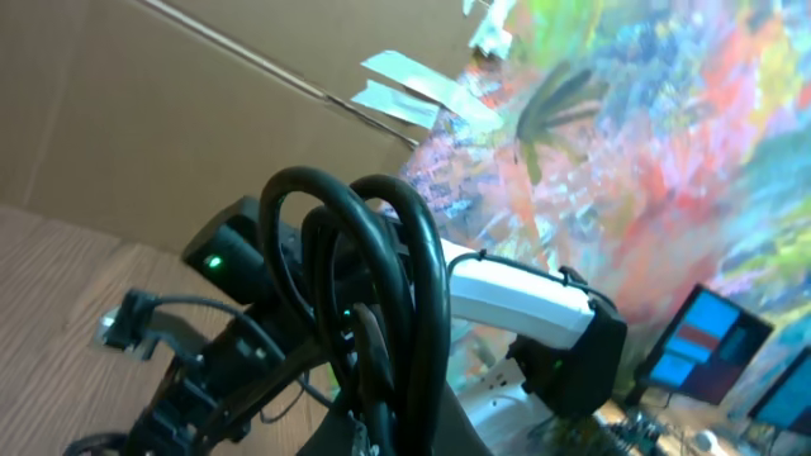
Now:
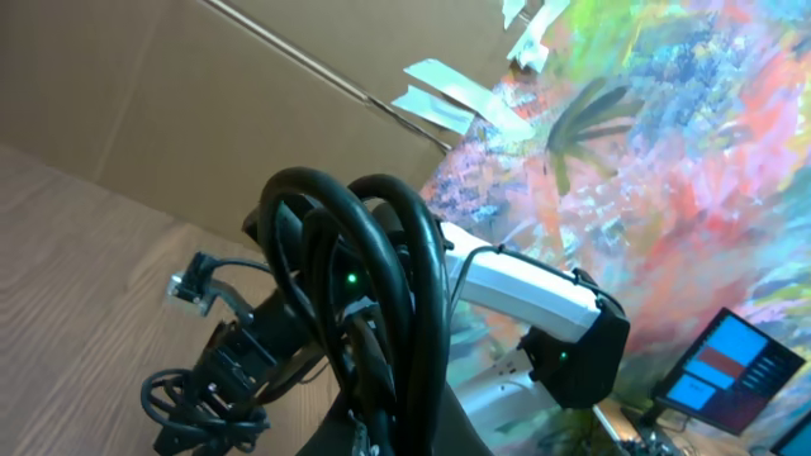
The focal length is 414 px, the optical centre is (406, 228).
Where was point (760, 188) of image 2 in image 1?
[724, 163]
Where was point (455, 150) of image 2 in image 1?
[423, 145]
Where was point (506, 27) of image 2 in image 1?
[466, 12]
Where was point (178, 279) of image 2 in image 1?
[109, 322]
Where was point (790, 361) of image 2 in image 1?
[760, 328]
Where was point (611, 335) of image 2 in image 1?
[607, 338]
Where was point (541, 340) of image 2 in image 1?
[532, 347]
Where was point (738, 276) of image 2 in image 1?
[707, 251]
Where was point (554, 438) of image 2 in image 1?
[544, 427]
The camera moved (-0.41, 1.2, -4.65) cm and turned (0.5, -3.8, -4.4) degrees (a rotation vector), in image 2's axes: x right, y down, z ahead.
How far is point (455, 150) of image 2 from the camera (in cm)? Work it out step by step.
In image 1: (423, 145)
Lens distortion: small
With the camera's turn undone = (423, 145) rotated by (-0.5, 3.8, 4.4) degrees = (457, 151)
Shift in x = 457 − 455 = 2 px, too small to triangulate
Depth ≈ 95.4 cm
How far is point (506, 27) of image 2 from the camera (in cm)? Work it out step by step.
In image 1: (466, 12)
Lens distortion: small
With the camera's turn undone = (466, 12) rotated by (-0.5, 3.8, 4.4) degrees = (510, 20)
Shift in y = 20 − 27 = -7 px, too small to triangulate
Depth ≈ 83.4 cm
